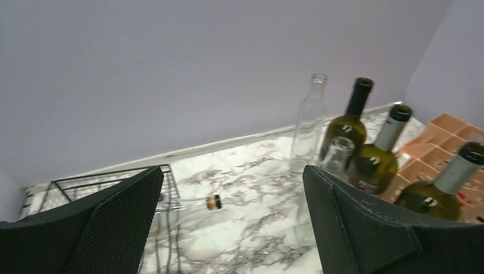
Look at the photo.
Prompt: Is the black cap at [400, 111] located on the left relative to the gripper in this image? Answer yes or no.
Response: No

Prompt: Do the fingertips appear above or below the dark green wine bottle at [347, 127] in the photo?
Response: Below

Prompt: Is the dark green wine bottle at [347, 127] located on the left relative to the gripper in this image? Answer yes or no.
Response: No

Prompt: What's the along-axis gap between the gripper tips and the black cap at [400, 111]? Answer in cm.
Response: 16.4 centimetres

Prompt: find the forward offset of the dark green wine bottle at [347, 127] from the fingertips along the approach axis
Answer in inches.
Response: 8.6 inches

